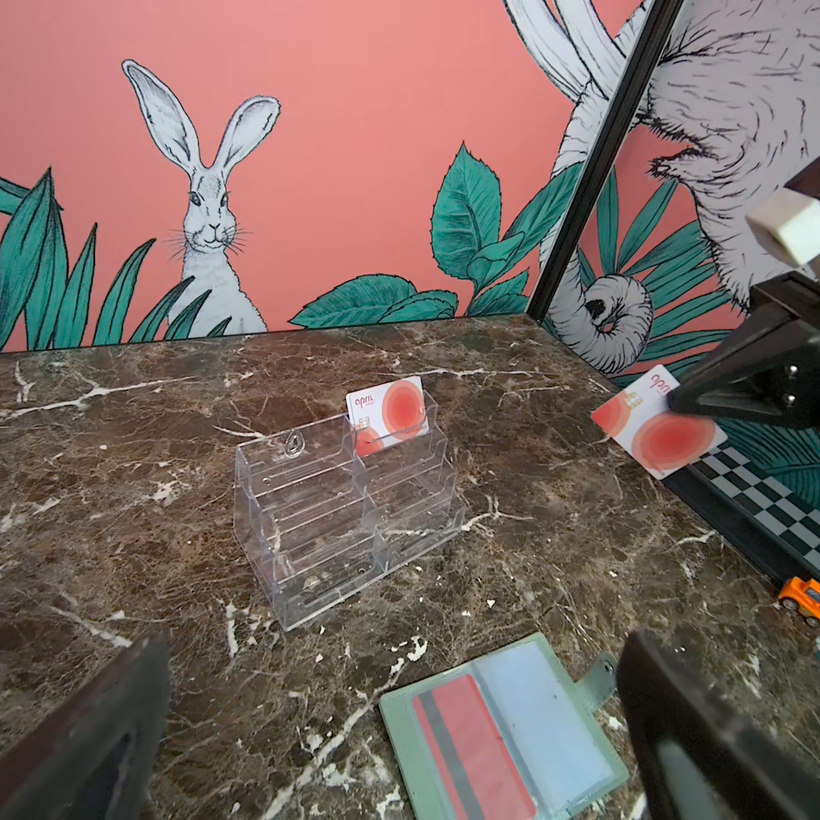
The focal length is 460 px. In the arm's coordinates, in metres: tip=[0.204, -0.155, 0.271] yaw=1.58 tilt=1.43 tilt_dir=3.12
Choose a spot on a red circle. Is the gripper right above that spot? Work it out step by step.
Red circle: pixel (658, 429)
Where the gripper would land: below the picture
Offset right in the picture ≈ 0.207 m
Offset up in the picture ≈ 0.198 m
Picture right, in the arm's axes = (cos(yaw), sin(yaw)) = (cos(1.58), sin(1.58)) = (-0.009, 1.000)
Picture up, in the arm's axes = (-sin(yaw), cos(yaw)) = (-1.000, -0.009)
Move = offset right · picture right + offset up · picture up = 0.207 · (-0.009, 1.000) + 0.198 · (-1.000, -0.009) = (-0.200, 0.205) m
New position = tip + move = (0.204, -0.155) + (-0.200, 0.205) = (0.004, 0.050) m
Length of the move = √((-0.200)² + 0.205²) = 0.286 m
Lined up (within 0.02 m)? 0.286 ≥ 0.02, so no
